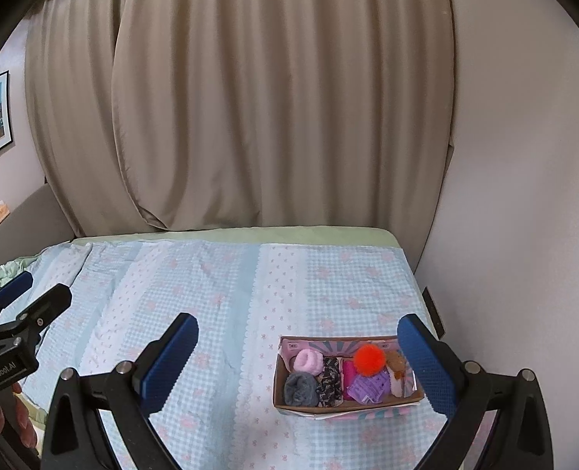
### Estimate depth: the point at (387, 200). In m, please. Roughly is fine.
Approx. 0.94 meters

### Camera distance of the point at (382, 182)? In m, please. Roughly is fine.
Approx. 0.91 meters

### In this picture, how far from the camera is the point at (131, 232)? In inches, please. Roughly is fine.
Approx. 41 inches

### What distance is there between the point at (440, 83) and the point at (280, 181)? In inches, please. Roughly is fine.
Approx. 29 inches

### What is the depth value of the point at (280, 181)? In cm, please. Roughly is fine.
Approx. 94 centimeters

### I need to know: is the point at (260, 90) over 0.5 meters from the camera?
Yep

